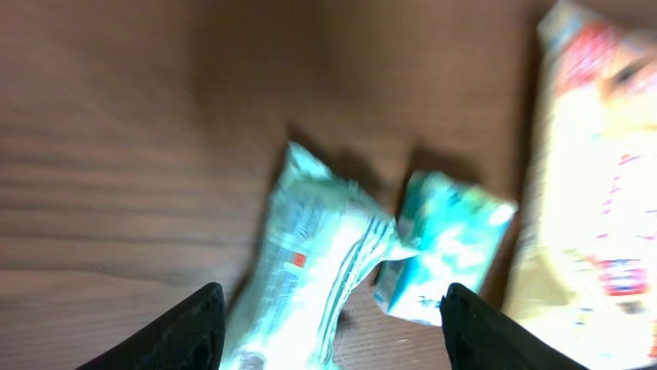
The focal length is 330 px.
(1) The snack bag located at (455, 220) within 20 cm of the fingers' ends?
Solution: Yes
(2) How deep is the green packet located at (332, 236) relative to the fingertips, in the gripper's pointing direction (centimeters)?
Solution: 5.2 cm
